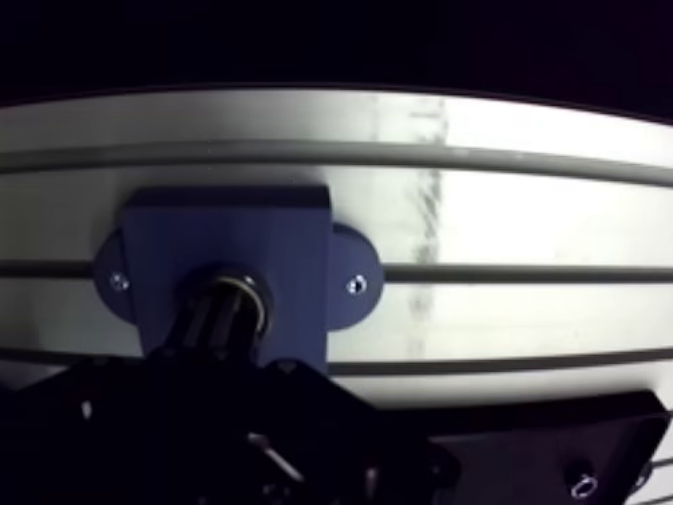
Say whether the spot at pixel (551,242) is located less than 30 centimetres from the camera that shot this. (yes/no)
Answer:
yes
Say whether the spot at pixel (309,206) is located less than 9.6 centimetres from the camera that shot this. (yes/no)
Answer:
no
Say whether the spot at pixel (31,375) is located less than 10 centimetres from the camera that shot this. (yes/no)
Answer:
no
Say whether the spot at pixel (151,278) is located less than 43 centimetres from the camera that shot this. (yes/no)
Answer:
yes
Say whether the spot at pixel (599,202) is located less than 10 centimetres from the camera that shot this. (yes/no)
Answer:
no
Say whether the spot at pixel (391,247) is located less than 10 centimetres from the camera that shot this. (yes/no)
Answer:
no
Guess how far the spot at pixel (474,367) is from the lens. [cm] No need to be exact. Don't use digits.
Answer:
twenty-four centimetres
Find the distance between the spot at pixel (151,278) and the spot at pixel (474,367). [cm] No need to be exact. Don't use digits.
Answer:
fifteen centimetres
